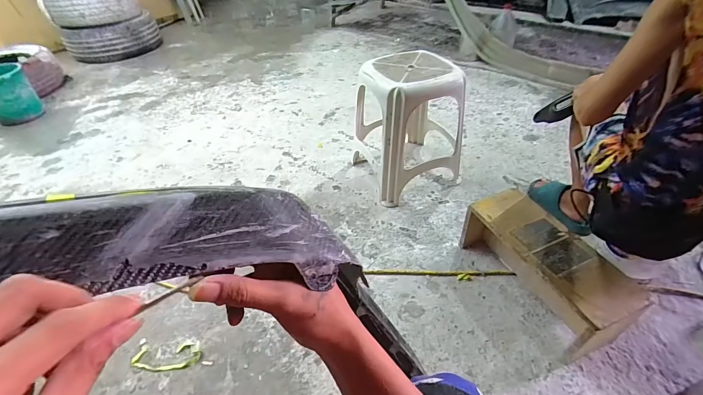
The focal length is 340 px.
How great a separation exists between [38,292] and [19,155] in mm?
2154

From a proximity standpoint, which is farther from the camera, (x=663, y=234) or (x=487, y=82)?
(x=487, y=82)

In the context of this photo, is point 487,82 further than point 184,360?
Yes

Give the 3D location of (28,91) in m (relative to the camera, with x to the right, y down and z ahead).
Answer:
(-1.926, -0.629, 2.008)

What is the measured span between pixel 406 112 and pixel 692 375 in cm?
98.0

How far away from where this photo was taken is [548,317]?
3.037 ft

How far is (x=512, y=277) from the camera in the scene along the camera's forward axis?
1.030 metres

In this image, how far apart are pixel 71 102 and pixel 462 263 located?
8.269ft

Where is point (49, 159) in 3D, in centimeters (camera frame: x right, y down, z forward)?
(-148.3, -18.8, 165.4)

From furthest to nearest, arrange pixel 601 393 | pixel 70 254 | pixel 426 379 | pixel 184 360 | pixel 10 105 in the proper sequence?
pixel 10 105
pixel 184 360
pixel 601 393
pixel 426 379
pixel 70 254

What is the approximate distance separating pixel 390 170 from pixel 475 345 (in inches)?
24.17

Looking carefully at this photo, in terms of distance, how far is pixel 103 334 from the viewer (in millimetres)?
185

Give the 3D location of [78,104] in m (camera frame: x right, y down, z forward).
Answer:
(-1.723, -0.587, 2.127)

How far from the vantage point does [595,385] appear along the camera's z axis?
80.0cm

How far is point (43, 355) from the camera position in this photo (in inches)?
6.04

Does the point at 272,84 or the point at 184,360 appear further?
the point at 272,84

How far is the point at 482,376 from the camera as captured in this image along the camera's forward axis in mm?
827

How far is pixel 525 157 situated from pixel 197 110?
1.791m

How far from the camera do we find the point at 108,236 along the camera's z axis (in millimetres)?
218

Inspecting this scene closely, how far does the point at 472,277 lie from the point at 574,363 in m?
0.320

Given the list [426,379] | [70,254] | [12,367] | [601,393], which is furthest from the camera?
[601,393]

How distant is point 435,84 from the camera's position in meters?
1.077

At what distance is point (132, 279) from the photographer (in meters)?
0.216
